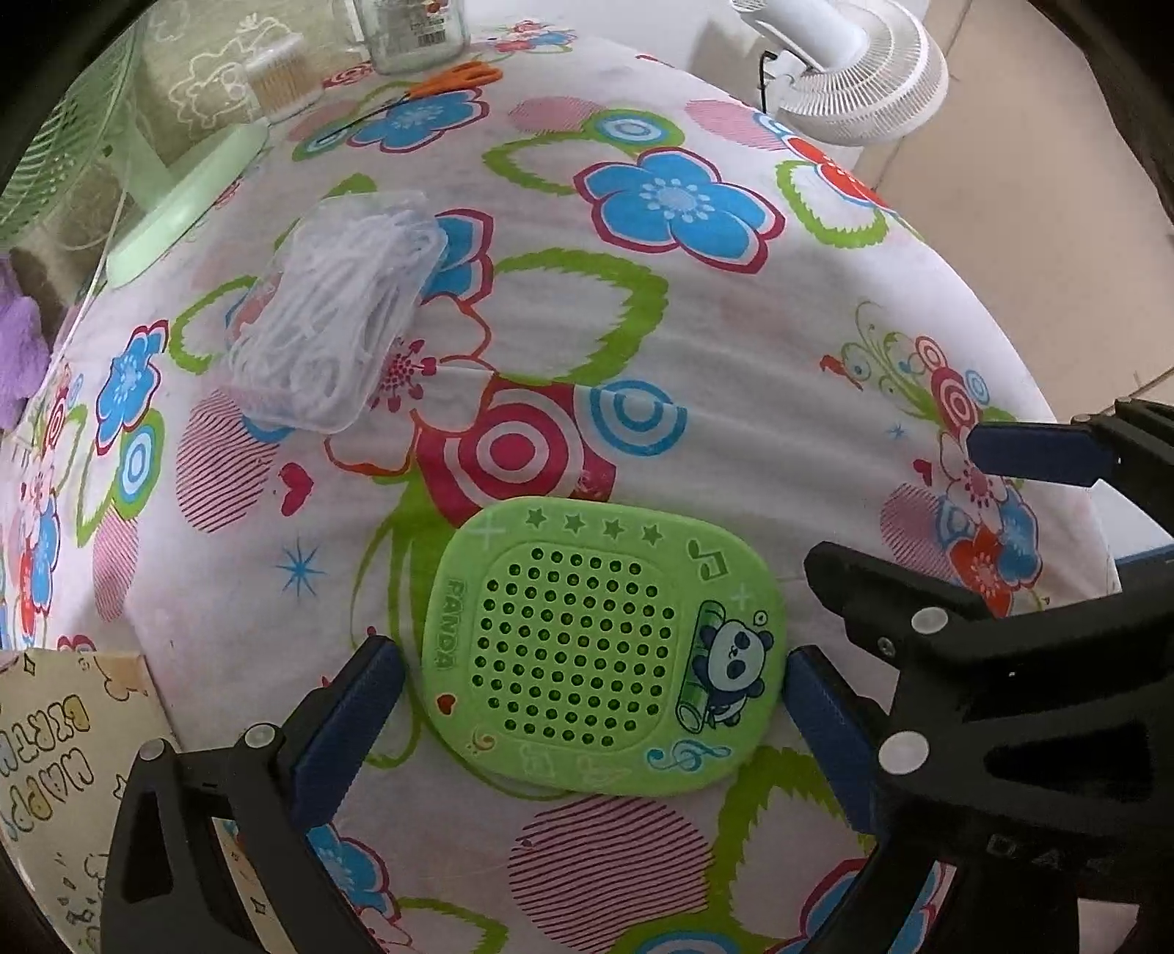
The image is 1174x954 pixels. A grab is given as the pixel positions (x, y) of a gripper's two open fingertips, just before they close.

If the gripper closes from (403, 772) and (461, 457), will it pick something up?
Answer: No

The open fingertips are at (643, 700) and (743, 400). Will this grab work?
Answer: No

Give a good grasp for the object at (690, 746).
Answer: [[588, 815], [637, 481]]

